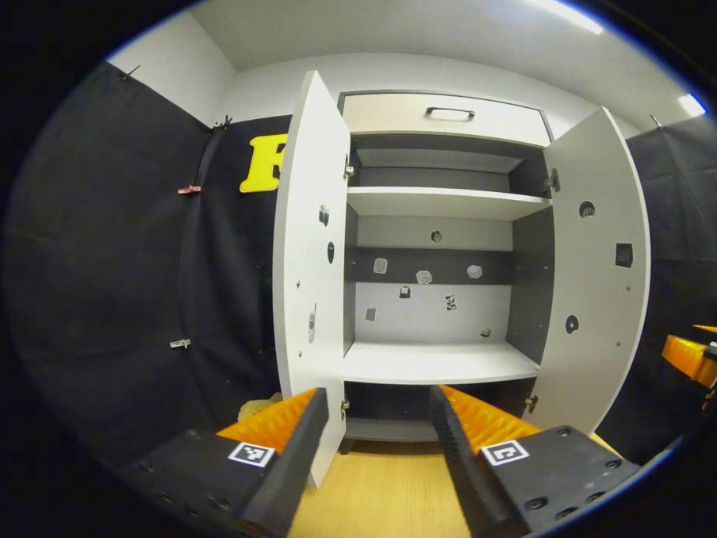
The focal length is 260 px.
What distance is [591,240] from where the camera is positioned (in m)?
0.316

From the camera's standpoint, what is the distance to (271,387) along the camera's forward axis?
36.15 inches

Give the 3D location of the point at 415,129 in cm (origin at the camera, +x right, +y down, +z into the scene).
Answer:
(12.3, -36.3, 49.0)

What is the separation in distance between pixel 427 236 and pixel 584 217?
0.489 m

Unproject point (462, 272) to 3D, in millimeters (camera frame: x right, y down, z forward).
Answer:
(323, 12, 747)

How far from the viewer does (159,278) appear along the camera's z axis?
85.4cm

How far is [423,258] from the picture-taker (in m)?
0.776

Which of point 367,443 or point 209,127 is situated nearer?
point 367,443

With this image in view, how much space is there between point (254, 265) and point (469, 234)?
0.773 m

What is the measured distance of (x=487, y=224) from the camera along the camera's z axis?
725 mm

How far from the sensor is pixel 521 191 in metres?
0.609

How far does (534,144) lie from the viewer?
0.433 metres

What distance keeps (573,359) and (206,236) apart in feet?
4.140

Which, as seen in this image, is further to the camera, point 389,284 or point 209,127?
point 209,127

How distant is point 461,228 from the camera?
749 millimetres

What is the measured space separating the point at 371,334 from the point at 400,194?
50.8cm

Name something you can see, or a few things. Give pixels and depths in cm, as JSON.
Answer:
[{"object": "shoe cabinet", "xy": [442, 244], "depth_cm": 76.4}]

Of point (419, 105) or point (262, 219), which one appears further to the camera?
point (262, 219)
